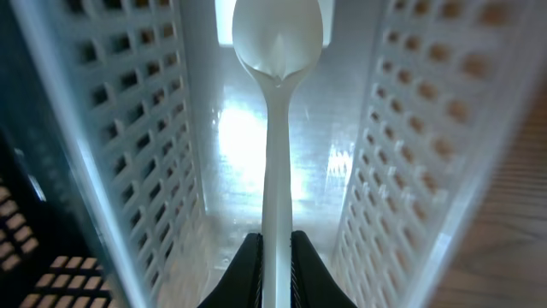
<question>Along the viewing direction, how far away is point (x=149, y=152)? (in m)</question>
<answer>0.125</answer>
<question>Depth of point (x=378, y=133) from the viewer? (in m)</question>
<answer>0.148</answer>
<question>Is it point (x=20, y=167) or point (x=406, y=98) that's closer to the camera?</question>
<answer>point (x=406, y=98)</answer>
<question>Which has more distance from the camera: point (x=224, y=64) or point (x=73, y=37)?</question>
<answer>point (x=224, y=64)</answer>
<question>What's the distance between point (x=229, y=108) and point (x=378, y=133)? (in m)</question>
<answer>0.087</answer>
